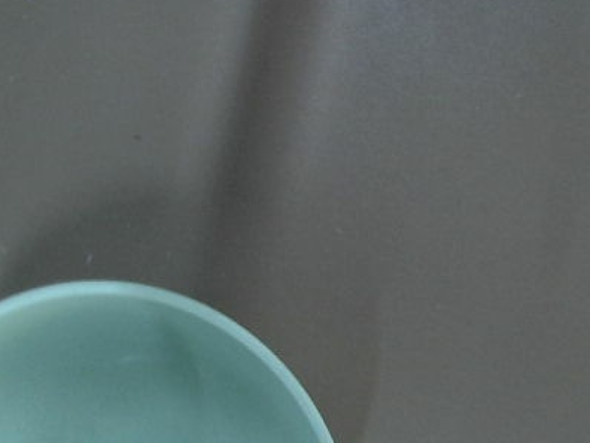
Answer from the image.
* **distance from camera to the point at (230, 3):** 24.4 centimetres.
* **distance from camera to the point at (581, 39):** 23.5 centimetres.
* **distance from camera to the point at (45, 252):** 24.6 centimetres.
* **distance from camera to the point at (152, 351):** 23.5 centimetres.
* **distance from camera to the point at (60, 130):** 24.6 centimetres.
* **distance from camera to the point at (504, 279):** 23.4 centimetres.
